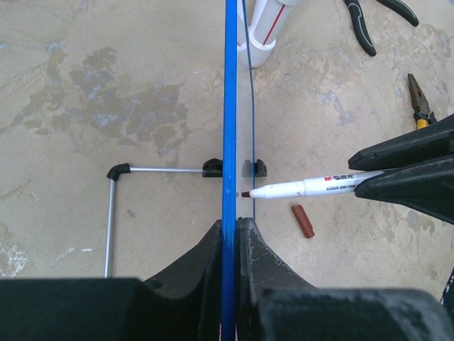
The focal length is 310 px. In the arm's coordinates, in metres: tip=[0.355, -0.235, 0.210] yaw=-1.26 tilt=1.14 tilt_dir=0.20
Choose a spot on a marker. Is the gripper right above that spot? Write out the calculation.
Marker: pixel (336, 184)
Where the gripper would land: (202, 245)
Gap right in the picture ~ 0.048 m
Gap up in the picture ~ 0.019 m
Picture right, in the arm's axes = (cos(yaw), sin(yaw)) = (cos(-1.26), sin(-1.26)) = (0.306, -0.952)
Picture up, in the arm's axes = (-sin(yaw), cos(yaw)) = (0.952, 0.306)
Move = gap right * picture right + gap up * picture up = 0.048 * (0.306, -0.952) + 0.019 * (0.952, 0.306) = (0.033, -0.040) m
Goal = tip + move = (0.355, -0.235) + (0.033, -0.040) = (0.388, -0.275) m
Distance to move = sqrt(0.033**2 + (-0.040)**2) = 0.052 m
Lined up (within 0.02 m)? 0.052 >= 0.02, so no
